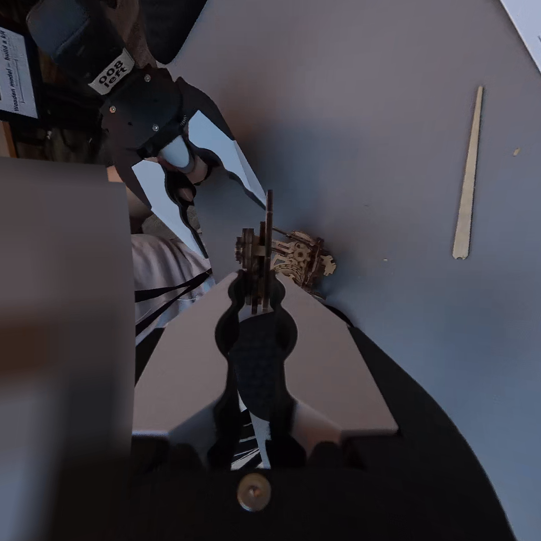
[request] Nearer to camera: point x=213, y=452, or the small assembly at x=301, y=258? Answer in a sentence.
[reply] In this photo, of point x=213, y=452 and the small assembly at x=301, y=258, the one closer to the camera is the small assembly at x=301, y=258.
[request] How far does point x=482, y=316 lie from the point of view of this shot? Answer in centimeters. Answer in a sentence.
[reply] The image puts point x=482, y=316 at a depth of 19.4 cm.
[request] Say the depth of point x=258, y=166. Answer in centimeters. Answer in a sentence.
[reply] The image puts point x=258, y=166 at a depth of 32.3 cm.
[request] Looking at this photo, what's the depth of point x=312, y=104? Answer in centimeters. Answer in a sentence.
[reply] Point x=312, y=104 is at a depth of 27.2 cm.
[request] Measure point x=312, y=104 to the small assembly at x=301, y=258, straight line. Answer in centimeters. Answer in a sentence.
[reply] distance from point x=312, y=104 to the small assembly at x=301, y=258 is roughly 14.2 cm
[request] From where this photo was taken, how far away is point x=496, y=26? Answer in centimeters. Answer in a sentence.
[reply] Point x=496, y=26 is at a depth of 18.5 cm.
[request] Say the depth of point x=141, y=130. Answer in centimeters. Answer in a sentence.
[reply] From where the picture was taken, point x=141, y=130 is about 25.1 cm away.
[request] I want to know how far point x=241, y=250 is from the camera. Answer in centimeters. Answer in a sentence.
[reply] The distance between the lens and point x=241, y=250 is 14.2 cm.
